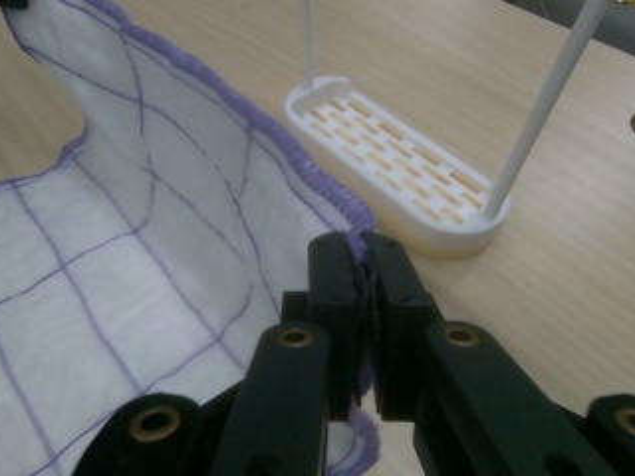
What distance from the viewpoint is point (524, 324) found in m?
0.23

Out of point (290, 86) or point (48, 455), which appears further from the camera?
point (290, 86)

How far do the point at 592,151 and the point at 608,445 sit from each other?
31.2cm

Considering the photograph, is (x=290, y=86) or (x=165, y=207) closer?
(x=165, y=207)

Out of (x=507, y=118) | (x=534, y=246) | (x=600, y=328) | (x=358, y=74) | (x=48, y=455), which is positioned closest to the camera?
(x=48, y=455)

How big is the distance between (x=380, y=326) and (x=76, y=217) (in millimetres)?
247

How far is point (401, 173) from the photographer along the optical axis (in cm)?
27.4

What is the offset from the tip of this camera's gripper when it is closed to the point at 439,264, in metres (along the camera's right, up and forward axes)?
(0.063, -0.009, 0.136)

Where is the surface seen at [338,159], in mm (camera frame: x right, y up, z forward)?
(13, 48, 267)

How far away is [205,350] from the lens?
0.711ft

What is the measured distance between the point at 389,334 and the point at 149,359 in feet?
0.57

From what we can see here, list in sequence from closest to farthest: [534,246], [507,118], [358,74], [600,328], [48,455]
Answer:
[48,455]
[600,328]
[534,246]
[507,118]
[358,74]

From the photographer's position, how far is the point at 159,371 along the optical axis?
21.0 centimetres

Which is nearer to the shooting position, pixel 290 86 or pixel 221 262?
pixel 221 262

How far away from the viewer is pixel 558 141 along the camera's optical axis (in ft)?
1.03

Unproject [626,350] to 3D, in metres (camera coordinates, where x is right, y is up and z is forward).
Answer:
(0.156, -0.057, 0.219)

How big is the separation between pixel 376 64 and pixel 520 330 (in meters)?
0.25

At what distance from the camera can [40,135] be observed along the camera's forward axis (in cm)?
31.0

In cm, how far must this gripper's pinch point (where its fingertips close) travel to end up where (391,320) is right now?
3.8

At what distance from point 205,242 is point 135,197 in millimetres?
63

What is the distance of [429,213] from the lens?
25.5 cm

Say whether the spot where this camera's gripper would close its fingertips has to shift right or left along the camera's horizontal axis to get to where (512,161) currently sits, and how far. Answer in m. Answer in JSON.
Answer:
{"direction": "right", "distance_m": 0.086}

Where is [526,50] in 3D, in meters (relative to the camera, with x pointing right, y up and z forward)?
(0.186, 0.167, 0.385)

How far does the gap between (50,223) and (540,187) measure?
31.4cm

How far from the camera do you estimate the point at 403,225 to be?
0.813ft

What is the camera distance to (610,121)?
1.074 ft

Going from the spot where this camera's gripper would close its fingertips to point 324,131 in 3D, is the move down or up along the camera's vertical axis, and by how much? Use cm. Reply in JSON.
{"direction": "up", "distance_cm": 8.0}
